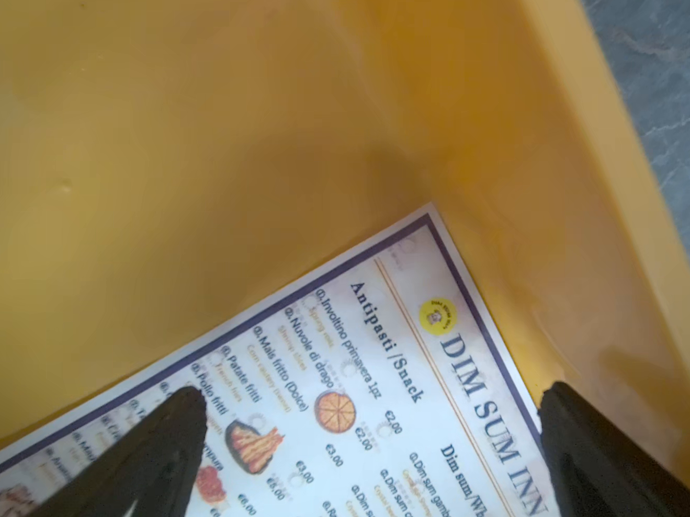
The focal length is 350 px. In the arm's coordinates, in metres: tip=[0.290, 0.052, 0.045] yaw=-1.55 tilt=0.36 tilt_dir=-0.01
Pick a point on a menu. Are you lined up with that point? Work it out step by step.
Menu: at (372, 423)
Going straight down, the gripper lands at: (373, 356)
Gap right in the image: about 0.000 m
Gap up in the image: about -0.024 m
Image right, in the arm's axes = (cos(yaw), sin(yaw)) = (cos(-1.55), sin(-1.55)) = (0.021, -1.000)
Image up, in the arm's axes = (-sin(yaw), cos(yaw)) = (1.000, 0.021)
Move = gap right * image right + gap up * image up = 0.000 * (0.021, -1.000) + (-0.024) * (1.000, 0.021) = (-0.024, -0.001) m
Goal = tip + move = (0.290, 0.052) + (-0.024, -0.001) = (0.266, 0.051) m
Distance to move = sqrt((-0.024)^2 + (-0.001)^2) = 0.024 m
Lined up (within 0.02 m)? 0.024 >= 0.02, so no
